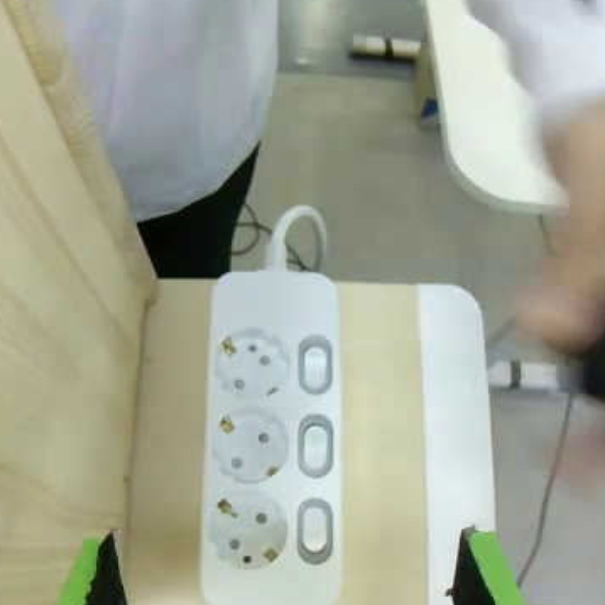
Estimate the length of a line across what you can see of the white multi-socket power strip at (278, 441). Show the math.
Actual span ≈ 6.6 cm
Endpoints: (205, 441), (338, 441)
Span in the image = 338 − 205 = 133 px
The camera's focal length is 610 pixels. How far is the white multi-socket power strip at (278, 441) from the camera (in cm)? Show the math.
Depth = focal length × actual span ÷ span in the image = 610 × 6.6 ÷ 133 = 30.3 cm
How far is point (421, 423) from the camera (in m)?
0.342
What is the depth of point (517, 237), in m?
1.413
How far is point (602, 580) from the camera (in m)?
1.192
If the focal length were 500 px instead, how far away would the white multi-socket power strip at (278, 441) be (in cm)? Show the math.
Depth = focal length × actual span ÷ span in the image = 500 × 6.6 ÷ 133 = 24.8 cm
